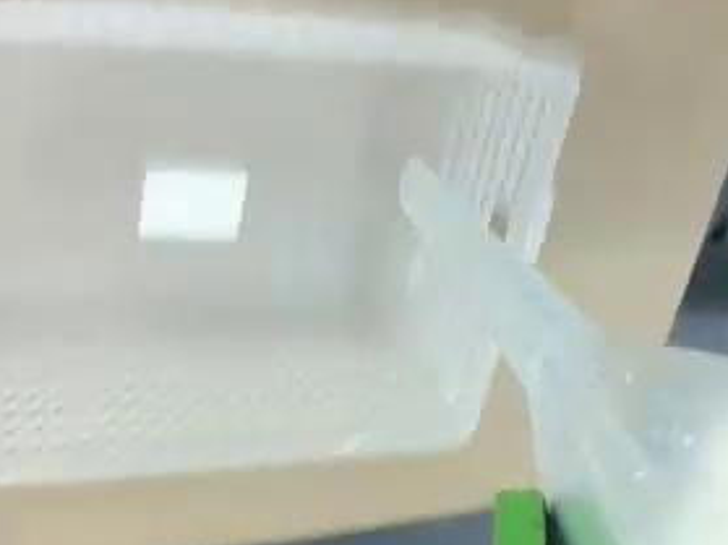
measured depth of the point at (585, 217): 54 centimeters
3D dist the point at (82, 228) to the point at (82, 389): 9 centimeters
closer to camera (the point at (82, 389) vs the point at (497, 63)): the point at (497, 63)
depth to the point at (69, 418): 46 centimeters
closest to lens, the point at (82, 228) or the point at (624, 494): the point at (624, 494)
